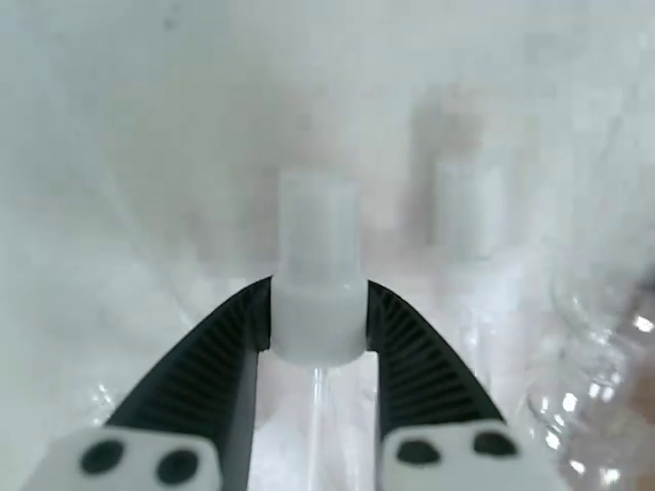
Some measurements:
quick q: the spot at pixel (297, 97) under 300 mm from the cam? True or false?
True.
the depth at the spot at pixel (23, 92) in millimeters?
101 mm.
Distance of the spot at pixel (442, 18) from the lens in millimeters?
106 mm.
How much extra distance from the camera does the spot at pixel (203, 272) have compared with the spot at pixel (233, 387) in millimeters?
31 mm.
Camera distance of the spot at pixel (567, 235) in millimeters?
137 mm.
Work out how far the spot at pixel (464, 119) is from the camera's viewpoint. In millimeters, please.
117 mm.
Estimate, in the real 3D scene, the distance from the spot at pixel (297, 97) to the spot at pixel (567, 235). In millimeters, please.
88 mm.
